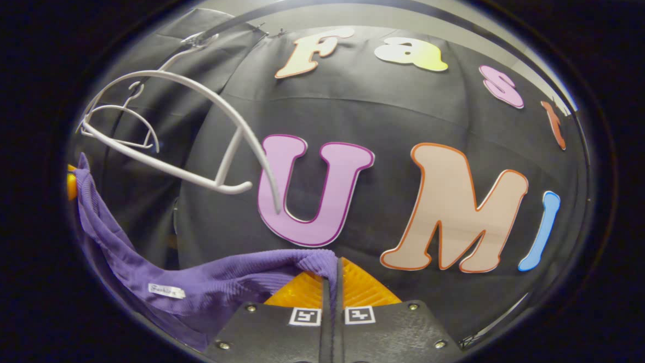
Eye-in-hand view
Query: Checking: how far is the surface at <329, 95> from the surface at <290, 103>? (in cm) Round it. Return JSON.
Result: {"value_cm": 12}
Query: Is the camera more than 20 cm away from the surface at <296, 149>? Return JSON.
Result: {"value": true}
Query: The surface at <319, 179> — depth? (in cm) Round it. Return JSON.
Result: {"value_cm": 39}
